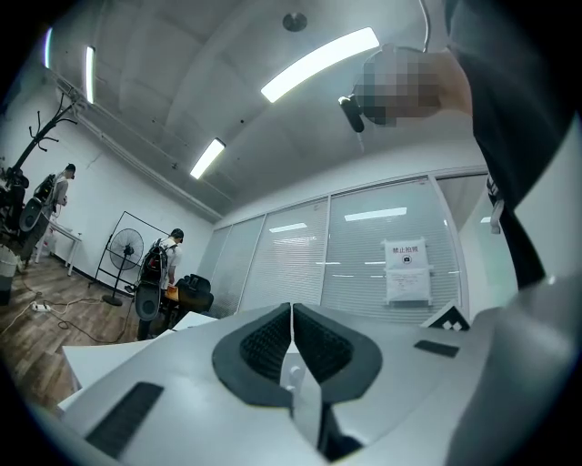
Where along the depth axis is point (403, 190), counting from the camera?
112.7cm

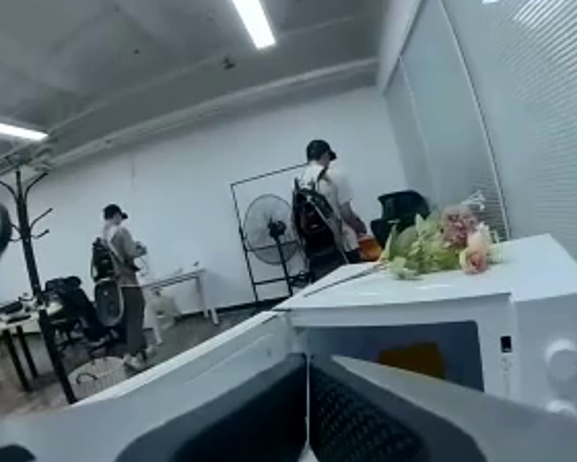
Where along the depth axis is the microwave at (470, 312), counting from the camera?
39.5cm

